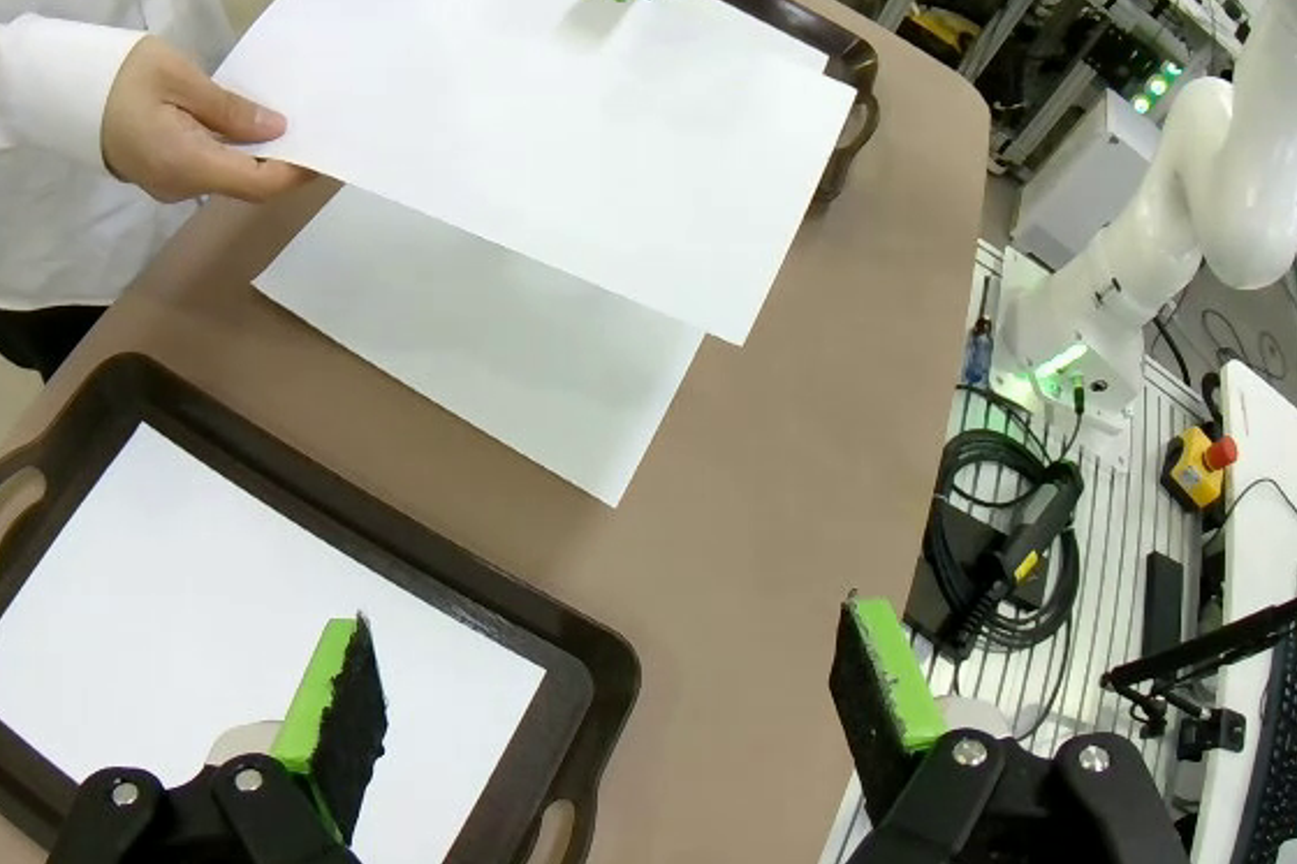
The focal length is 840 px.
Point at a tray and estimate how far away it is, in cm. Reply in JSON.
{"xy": [566, 737], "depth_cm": 46.6}
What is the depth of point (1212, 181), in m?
0.596
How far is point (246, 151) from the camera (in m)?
0.406
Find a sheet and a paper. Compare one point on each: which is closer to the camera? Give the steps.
Sheet: pixel (554, 364), depth ≈ 58.9 cm
Paper: pixel (174, 610), depth ≈ 44.4 cm
Comparison: 44.4 < 58.9
Closer to the camera: paper
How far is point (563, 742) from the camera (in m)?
0.464
